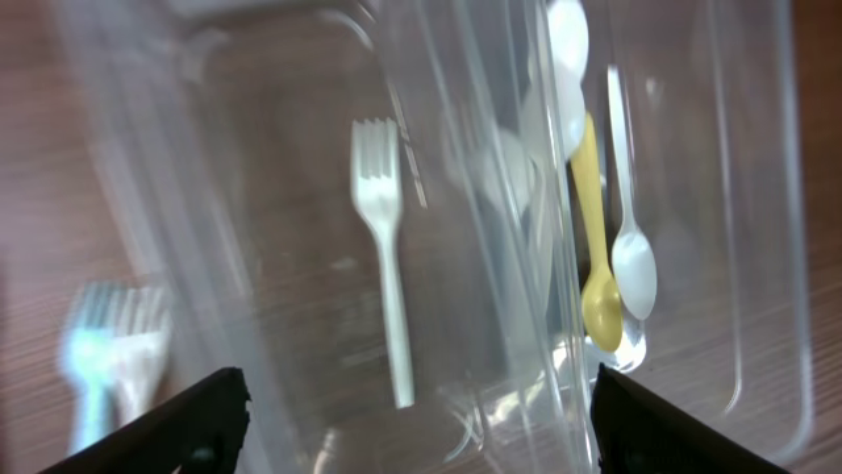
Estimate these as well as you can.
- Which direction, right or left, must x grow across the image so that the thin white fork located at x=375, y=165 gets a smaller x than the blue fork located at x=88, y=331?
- Left
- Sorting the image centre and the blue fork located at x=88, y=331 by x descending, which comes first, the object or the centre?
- The centre
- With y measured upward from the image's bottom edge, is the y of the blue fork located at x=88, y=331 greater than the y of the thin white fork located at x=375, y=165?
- No
